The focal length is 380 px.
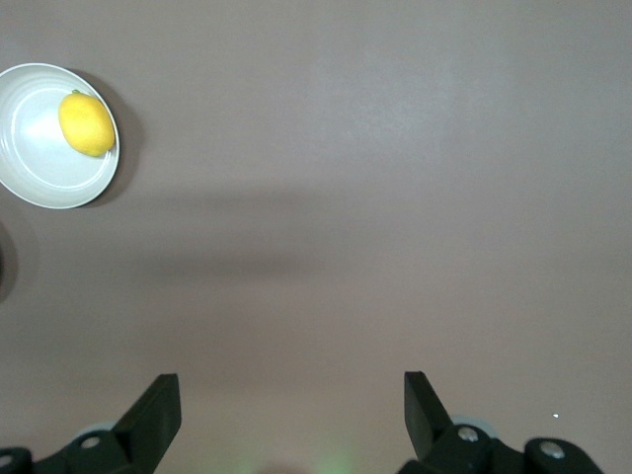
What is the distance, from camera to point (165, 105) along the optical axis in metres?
0.54

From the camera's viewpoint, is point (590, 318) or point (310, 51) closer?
point (310, 51)

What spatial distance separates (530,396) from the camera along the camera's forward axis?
62.0cm

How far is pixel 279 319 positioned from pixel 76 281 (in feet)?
1.07

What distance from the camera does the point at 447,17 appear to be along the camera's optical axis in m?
0.50

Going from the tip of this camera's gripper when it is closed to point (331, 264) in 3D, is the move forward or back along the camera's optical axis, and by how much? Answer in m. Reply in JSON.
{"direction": "forward", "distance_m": 0.419}

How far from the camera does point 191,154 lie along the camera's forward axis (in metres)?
0.55

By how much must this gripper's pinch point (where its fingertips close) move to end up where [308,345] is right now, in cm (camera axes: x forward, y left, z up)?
(44.2, 0.5, -10.9)

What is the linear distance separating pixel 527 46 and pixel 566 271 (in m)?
0.33

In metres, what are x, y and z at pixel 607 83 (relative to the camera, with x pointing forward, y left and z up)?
(0.517, -0.395, 0.212)

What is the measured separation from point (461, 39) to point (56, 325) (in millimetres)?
746

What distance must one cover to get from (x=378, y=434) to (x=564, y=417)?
1.009 feet

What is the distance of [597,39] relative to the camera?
50.4cm

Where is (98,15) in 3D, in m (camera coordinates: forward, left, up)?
(0.514, 0.299, 0.303)

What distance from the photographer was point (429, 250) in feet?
1.89

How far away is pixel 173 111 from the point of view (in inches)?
21.33

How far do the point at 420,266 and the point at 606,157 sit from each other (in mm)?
304

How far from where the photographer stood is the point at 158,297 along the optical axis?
0.60 meters

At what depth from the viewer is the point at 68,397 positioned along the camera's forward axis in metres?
0.64

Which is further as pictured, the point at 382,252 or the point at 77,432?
the point at 77,432

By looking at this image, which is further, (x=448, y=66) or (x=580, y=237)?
(x=580, y=237)

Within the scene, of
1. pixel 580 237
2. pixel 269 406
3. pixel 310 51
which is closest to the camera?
pixel 310 51

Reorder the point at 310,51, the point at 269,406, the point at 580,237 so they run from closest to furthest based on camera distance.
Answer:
the point at 310,51
the point at 580,237
the point at 269,406

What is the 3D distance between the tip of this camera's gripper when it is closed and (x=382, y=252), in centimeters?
42.9

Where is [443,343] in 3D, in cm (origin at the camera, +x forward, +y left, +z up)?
(60.4, -19.9, -16.6)

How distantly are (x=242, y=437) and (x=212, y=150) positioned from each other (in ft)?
1.57

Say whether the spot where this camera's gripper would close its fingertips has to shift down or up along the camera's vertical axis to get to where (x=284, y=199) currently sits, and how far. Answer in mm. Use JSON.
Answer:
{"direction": "up", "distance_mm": 117}
